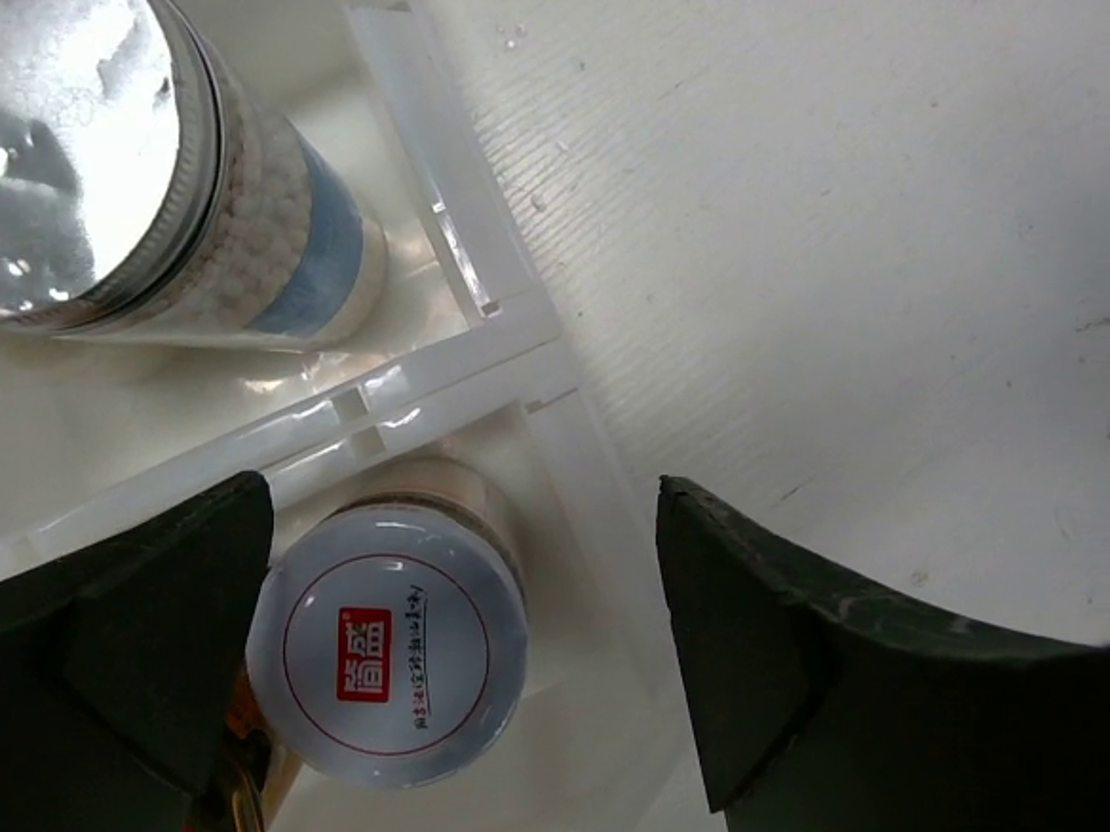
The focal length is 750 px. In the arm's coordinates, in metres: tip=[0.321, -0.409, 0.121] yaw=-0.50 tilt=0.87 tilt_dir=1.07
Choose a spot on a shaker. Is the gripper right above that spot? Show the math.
Shaker: pixel (46, 135)
Where the gripper would land: (471, 463)
Error right in the image ≈ -0.055 m
Error up in the image ≈ 0.054 m
Image right, in the arm's axes = (cos(yaw), sin(yaw)) = (cos(-0.50), sin(-0.50)) = (0.878, -0.479)
Image up, in the arm's axes = (-sin(yaw), cos(yaw)) = (0.479, 0.878)
Move = error right × image right + error up × image up = -0.055 × (0.878, -0.479) + 0.054 × (0.479, 0.878) = (-0.022, 0.074) m
Goal = tip + move = (0.321, -0.409) + (-0.022, 0.074) = (0.299, -0.335) m
Distance to move = √((-0.022)² + 0.074²) = 0.077 m
Lined up (within 0.02 m)? 0.077 ≥ 0.02, so no
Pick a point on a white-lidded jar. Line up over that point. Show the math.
White-lidded jar: pixel (394, 652)
Where the gripper would land: (471, 463)
Error right in the image ≈ -0.013 m
Error up in the image ≈ -0.030 m
Image right, in the arm's axes = (cos(yaw), sin(yaw)) = (cos(-0.50), sin(-0.50)) = (0.878, -0.479)
Image up, in the arm's axes = (-sin(yaw), cos(yaw)) = (0.479, 0.878)
Move = error right × image right + error up × image up = -0.013 × (0.878, -0.479) + (-0.030) × (0.479, 0.878) = (-0.026, -0.020) m
Goal = tip + move = (0.321, -0.409) + (-0.026, -0.020) = (0.295, -0.429) m
Distance to move = √((-0.026)² + (-0.020)²) = 0.033 m
Lined up before moving (within 0.02 m)? 0.033 ≥ 0.02, so no
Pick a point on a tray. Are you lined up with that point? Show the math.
Tray: pixel (464, 249)
Where the gripper would land: (471, 463)
Error right in the image ≈ -0.002 m
Error up in the image ≈ 0.060 m
Image right, in the arm's axes = (cos(yaw), sin(yaw)) = (cos(-0.50), sin(-0.50)) = (0.878, -0.479)
Image up, in the arm's axes = (-sin(yaw), cos(yaw)) = (0.479, 0.878)
Move = error right × image right + error up × image up = -0.002 × (0.878, -0.479) + 0.060 × (0.479, 0.878) = (0.027, 0.054) m
Goal = tip + move = (0.321, -0.409) + (0.027, 0.054) = (0.348, -0.355) m
Distance to move = √(0.027² + 0.054²) = 0.060 m
Lined up (within 0.02 m)? 0.060 ≥ 0.02, so no
